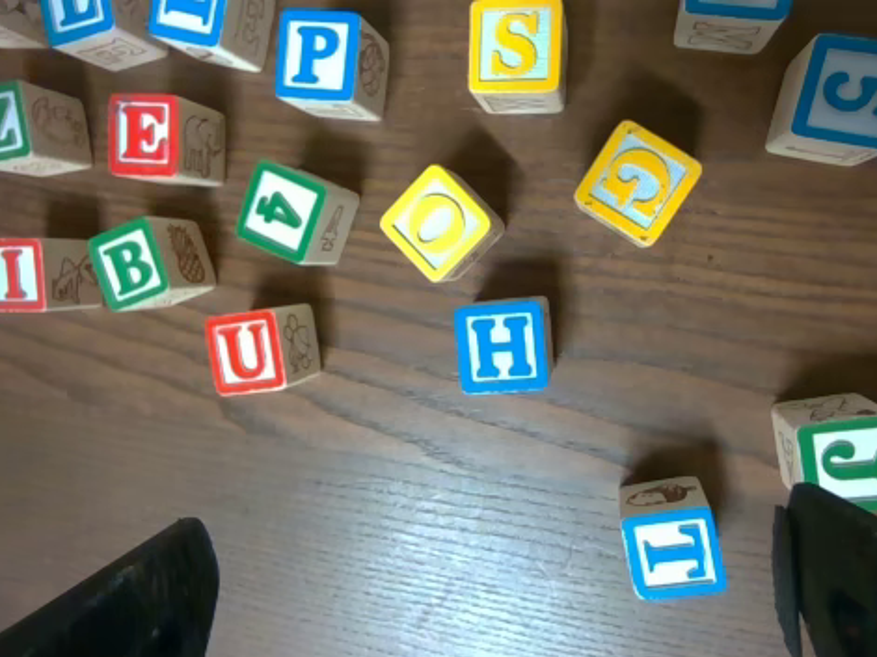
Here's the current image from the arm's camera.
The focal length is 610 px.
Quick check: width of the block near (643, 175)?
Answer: 0.030 metres.
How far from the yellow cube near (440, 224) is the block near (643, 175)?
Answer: 0.068 metres.
